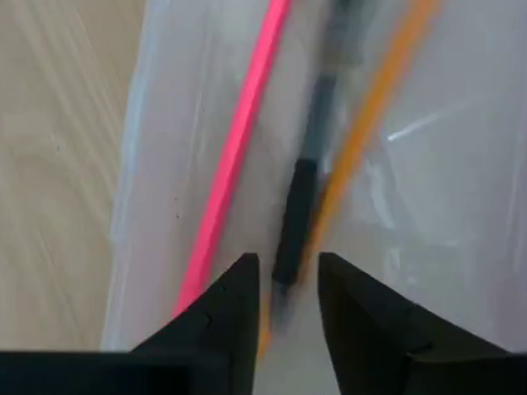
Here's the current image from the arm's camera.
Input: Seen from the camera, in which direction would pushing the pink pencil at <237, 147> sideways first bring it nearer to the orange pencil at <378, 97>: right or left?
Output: Right
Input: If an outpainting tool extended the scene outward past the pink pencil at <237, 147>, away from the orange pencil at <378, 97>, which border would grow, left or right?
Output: Left
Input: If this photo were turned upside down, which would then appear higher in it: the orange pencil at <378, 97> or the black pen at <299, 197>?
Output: The black pen
